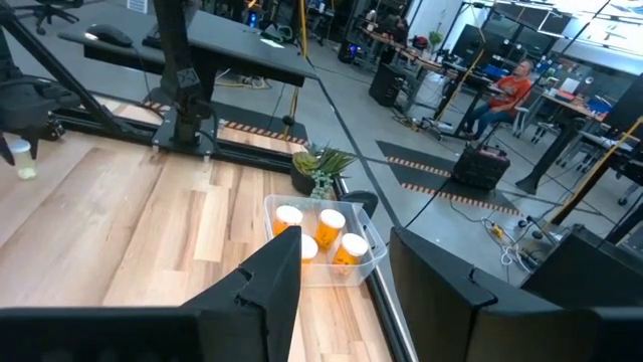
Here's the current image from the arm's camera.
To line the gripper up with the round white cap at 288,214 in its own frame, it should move 2.4 inches to the left and 7.3 inches down.
